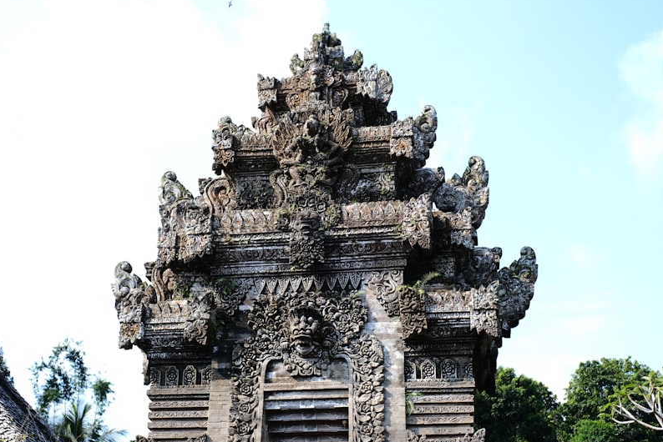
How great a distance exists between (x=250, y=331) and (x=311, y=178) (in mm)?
2831

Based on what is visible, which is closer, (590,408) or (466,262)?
(466,262)

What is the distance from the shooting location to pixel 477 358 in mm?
12933

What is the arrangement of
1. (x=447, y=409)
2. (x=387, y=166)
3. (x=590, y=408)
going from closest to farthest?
(x=447, y=409)
(x=387, y=166)
(x=590, y=408)

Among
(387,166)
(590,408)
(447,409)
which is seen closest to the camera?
(447,409)

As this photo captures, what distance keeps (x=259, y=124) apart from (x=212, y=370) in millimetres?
5366

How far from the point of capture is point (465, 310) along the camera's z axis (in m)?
11.9

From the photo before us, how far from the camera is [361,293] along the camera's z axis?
12.7m

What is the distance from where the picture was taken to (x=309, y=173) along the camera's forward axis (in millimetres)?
13852

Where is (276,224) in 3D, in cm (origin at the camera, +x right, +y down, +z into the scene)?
(-87, 6, 1307)

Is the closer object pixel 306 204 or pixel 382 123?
pixel 306 204

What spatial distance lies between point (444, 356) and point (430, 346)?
0.25 metres

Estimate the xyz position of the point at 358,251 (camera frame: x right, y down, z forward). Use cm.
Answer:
(42, 47, 1280)

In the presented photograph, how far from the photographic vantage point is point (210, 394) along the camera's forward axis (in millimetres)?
12317

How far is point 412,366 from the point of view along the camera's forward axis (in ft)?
39.5

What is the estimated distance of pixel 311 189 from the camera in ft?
44.9

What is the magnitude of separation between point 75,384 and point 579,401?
75.6ft

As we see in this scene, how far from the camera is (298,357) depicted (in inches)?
485

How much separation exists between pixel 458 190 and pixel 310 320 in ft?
12.0

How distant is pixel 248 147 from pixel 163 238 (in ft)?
7.65

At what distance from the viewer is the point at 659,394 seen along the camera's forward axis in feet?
36.9

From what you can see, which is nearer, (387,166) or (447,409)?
(447,409)

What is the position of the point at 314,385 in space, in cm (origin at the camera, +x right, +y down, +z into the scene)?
(-25, 244, 1213)
